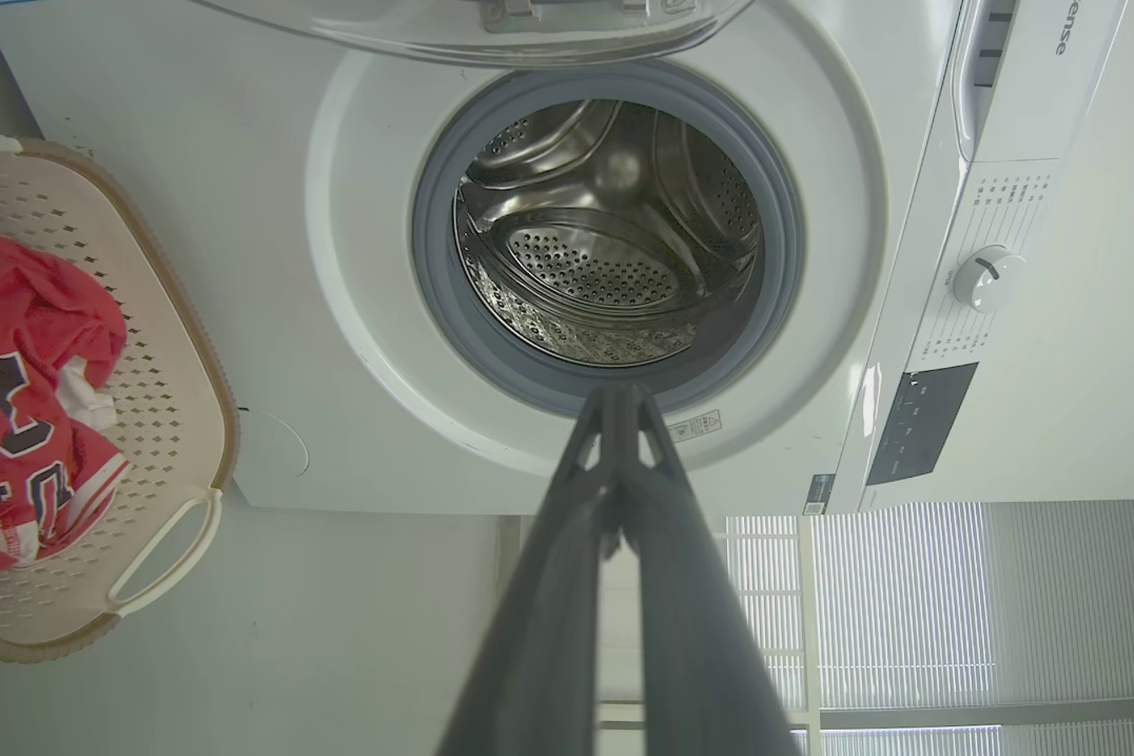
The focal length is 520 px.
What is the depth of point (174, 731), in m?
0.537
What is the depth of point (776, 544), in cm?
211.4
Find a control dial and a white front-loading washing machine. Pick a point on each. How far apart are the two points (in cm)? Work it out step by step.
Control dial: at (989, 275), depth ~ 44.0 cm
White front-loading washing machine: at (371, 209), depth ~ 43.6 cm
Gap in the image plane ~ 53.0 cm
Depth gap = 44.0 - 43.6 = 0.4 cm
Straight-line distance = sqrt(gap in the image plane**2 + depth gap**2) = sqrt(53.0**2 + 0.4**2) = 53.0 cm
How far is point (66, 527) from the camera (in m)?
0.371
